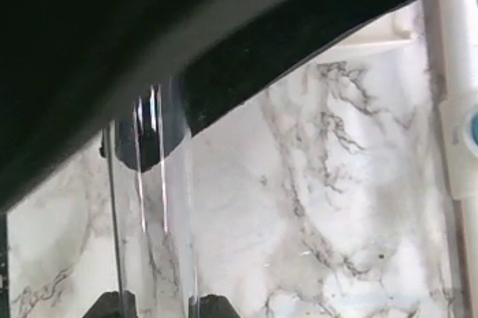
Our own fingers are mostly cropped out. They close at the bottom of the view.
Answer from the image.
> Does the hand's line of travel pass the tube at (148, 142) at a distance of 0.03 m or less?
no
